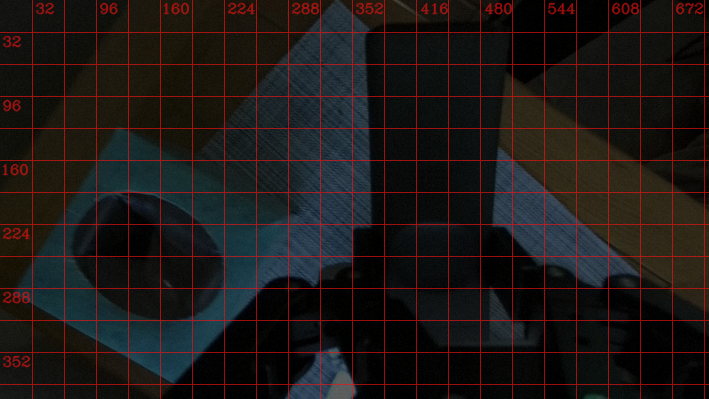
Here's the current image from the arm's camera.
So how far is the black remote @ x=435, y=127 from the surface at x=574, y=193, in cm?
approx. 29.9 cm

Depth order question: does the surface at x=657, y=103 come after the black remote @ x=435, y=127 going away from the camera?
yes

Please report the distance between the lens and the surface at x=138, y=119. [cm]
approx. 36.3 cm

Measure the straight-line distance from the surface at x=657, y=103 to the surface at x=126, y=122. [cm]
approx. 136.4 cm

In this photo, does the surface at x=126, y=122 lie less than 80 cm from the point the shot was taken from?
yes

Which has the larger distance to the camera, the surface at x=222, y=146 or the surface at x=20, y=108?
the surface at x=20, y=108

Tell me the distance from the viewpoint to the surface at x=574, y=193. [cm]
approx. 38.3 cm

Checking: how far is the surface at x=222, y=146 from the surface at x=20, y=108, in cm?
approx. 45.3 cm

